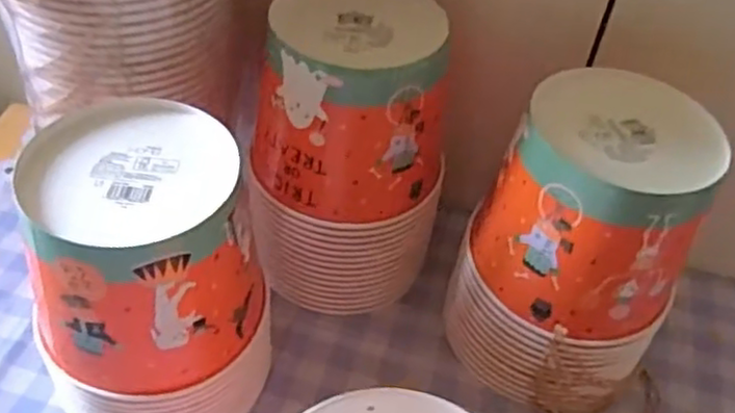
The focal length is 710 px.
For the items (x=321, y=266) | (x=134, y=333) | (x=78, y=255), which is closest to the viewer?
(x=78, y=255)

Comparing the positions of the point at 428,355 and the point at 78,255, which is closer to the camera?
the point at 78,255

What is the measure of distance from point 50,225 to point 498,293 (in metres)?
0.309

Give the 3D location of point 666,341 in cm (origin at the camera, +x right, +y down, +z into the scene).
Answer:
(26.4, 11.9, 63.4)

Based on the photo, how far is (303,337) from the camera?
601 mm

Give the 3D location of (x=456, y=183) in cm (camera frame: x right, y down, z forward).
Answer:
(9.3, -2.4, 74.0)

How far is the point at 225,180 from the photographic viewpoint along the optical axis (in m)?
0.426

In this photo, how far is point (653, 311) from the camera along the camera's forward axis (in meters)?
0.516

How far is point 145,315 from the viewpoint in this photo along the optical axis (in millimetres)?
419

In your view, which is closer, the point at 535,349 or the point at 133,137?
the point at 133,137

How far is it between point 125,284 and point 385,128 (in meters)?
0.205

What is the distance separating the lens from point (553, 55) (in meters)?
0.702

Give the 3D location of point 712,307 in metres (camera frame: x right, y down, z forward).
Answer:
(0.320, 0.093, 0.668)

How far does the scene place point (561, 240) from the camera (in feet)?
1.535

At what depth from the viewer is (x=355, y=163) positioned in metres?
0.516

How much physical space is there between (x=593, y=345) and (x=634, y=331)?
0.105ft

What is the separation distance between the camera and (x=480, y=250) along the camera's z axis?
53.7cm

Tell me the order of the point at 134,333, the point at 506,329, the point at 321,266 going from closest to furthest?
the point at 134,333 < the point at 506,329 < the point at 321,266

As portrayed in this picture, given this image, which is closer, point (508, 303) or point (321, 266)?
point (508, 303)

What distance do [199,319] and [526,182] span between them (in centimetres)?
23.1

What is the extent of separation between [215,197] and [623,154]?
0.863 ft

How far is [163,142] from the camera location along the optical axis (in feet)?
1.500

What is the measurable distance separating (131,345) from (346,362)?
0.209 metres
